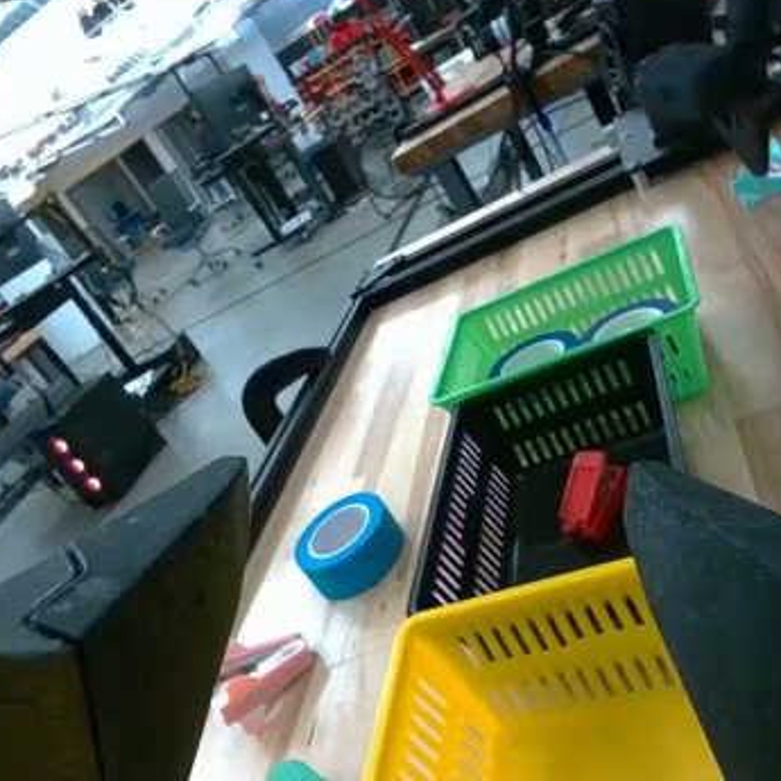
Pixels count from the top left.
(1) Scanning the photo from its right edge to its left, does the centre come before or after the yellow basket located at (533,689)?
Solution: after
(2) Suppose the planner mirrors the frame horizontally. Which side, left or right, holds the yellow basket located at (533,689)?
Solution: left
(3) Suppose a sheet of paper hides the photo's right half. Would most of the green basket located at (637,272) be hidden?
Solution: yes
